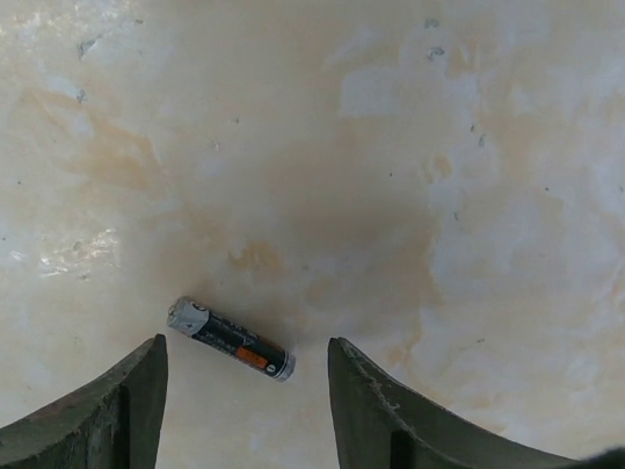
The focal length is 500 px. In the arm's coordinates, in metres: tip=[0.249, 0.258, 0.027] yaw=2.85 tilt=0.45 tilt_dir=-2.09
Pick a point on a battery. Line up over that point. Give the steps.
Battery: at (213, 330)
Going straight down, the gripper lands at: (244, 340)
Gap right in the image ≈ -0.009 m
Gap up in the image ≈ 0.003 m
Image right, in the arm's axes = (cos(yaw), sin(yaw)) = (cos(2.85), sin(2.85)) = (-0.958, 0.287)
Image up, in the arm's axes = (-sin(yaw), cos(yaw)) = (-0.287, -0.958)
Move = gap right × image right + gap up × image up = -0.009 × (-0.958, 0.287) + 0.003 × (-0.287, -0.958) = (0.008, -0.005) m
Goal = tip + move = (0.249, 0.258) + (0.008, -0.005) = (0.257, 0.253) m
Length of the move = √(0.008² + (-0.005)²) = 0.009 m
Lined up before moving (within 0.02 m)? 0.009 < 0.02, so yes
